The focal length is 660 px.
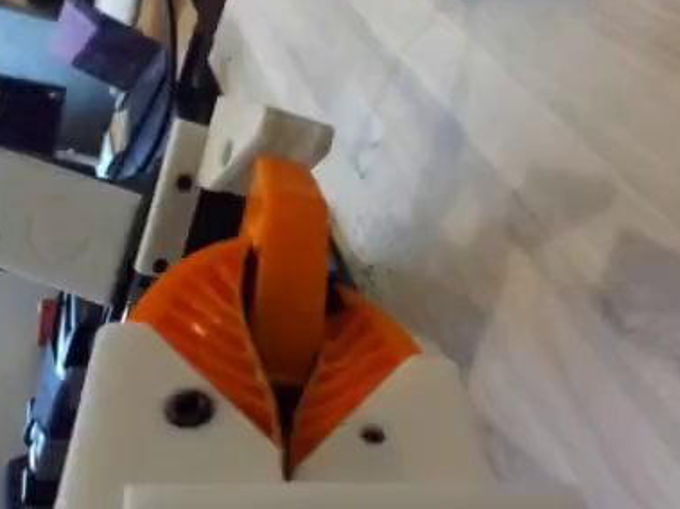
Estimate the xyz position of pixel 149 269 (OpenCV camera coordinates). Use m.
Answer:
(-0.086, 0.007, 0.291)

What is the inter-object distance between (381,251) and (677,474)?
244mm

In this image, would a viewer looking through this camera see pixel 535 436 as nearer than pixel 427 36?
Yes

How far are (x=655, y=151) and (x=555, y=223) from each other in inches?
2.37

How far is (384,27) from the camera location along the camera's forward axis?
19.95 inches

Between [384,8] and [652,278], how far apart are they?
0.311 m

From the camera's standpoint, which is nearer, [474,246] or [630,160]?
[630,160]

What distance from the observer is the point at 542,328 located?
0.343m

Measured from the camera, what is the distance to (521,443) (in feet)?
1.136

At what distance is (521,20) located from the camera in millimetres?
379

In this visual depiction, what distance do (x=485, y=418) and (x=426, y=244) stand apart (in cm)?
11.7

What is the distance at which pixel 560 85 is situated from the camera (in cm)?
34.9

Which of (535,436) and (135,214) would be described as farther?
(535,436)

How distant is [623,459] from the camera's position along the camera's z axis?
0.973 feet

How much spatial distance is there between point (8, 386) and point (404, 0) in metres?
2.610

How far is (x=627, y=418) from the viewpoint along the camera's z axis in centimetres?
29.7

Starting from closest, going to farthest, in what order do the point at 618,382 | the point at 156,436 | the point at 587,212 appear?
the point at 156,436
the point at 618,382
the point at 587,212

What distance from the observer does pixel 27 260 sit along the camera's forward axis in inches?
11.91

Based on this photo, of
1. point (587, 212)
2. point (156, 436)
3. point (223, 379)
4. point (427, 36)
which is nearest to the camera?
point (156, 436)

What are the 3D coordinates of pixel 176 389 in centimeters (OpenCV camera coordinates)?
(-3.7, 3.1, 14.6)

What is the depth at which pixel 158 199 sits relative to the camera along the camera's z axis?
287 millimetres

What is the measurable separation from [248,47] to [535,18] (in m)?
0.467

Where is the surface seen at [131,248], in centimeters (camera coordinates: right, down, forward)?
(-9.9, -0.3, 30.3)
